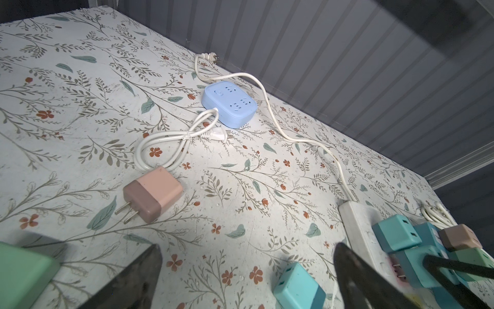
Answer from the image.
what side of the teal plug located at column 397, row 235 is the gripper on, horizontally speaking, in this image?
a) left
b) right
a) left
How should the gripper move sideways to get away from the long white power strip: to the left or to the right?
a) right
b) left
b) left
